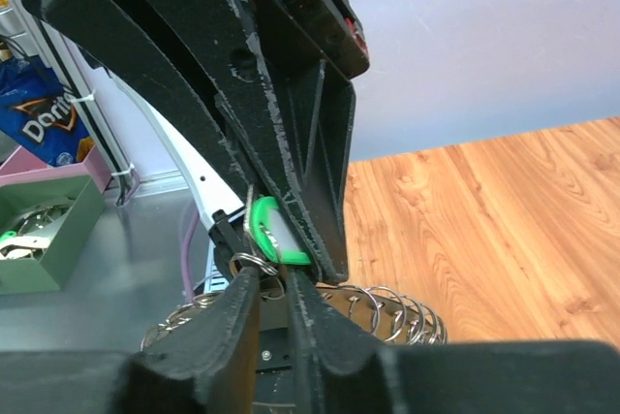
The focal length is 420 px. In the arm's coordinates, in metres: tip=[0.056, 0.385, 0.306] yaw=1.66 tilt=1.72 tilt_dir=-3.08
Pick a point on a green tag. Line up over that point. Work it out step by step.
Green tag: pixel (266, 221)
Going straight down, the gripper lands at: (262, 278)
Error right in the image ≈ 0.007 m
Error up in the image ≈ 0.000 m
Image right, in the arm's axes = (cos(yaw), sin(yaw)) = (cos(1.66), sin(1.66)) = (-0.089, 0.996)
Image up, in the arm's axes = (-sin(yaw), cos(yaw)) = (-0.996, -0.089)
Move = error right × image right + error up × image up = 0.007 × (-0.089, 0.996) + 0.000 × (-0.996, -0.089) = (-0.001, 0.007) m
New position = tip + move = (0.056, 0.385) + (-0.001, 0.007) = (0.055, 0.392) m
Distance to move = √((-0.001)² + 0.007²) = 0.007 m
Lined up already (within 0.02 m)? 0.007 < 0.02, so yes
